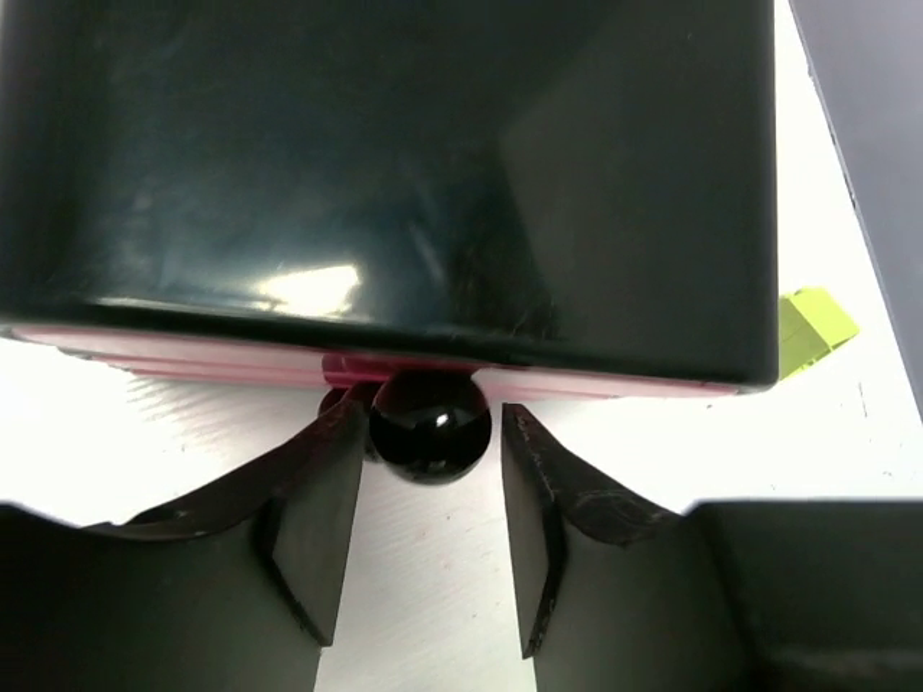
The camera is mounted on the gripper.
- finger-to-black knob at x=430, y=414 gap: 1.7 centimeters
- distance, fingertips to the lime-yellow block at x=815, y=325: 30.9 centimeters
